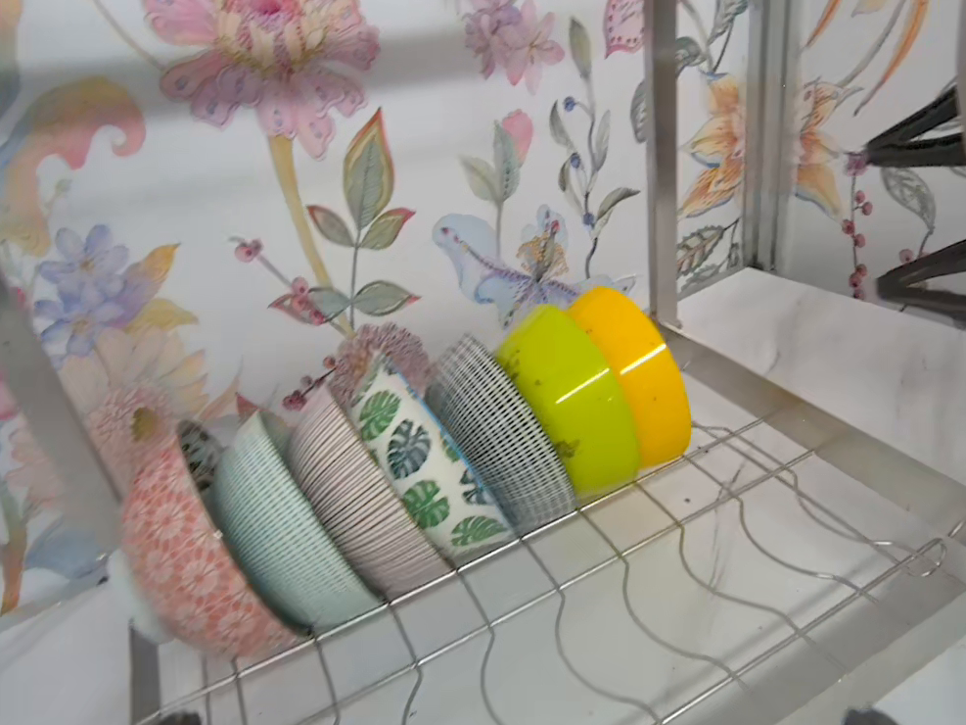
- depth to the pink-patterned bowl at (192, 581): 0.28 m
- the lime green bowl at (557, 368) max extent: 0.10 m
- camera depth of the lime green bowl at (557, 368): 0.35 m
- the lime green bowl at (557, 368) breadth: 0.05 m
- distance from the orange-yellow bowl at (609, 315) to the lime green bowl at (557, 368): 0.05 m
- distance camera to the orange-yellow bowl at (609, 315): 0.37 m
